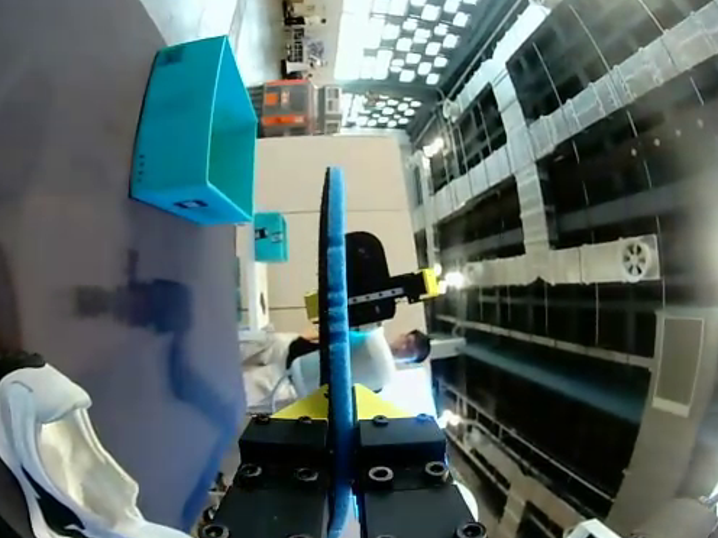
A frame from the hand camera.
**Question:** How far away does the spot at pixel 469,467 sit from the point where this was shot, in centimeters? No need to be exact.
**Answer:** It's about 546 centimeters away.

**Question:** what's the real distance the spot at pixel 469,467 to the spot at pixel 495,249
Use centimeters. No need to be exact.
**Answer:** About 480 centimeters, straight-line.

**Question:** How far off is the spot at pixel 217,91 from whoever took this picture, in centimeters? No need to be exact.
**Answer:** 56 centimeters, roughly.

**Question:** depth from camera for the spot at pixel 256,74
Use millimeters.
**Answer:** 4398 millimeters.

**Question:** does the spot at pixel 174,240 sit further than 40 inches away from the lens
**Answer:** No

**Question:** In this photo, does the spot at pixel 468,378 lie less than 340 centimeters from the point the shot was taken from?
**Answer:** No

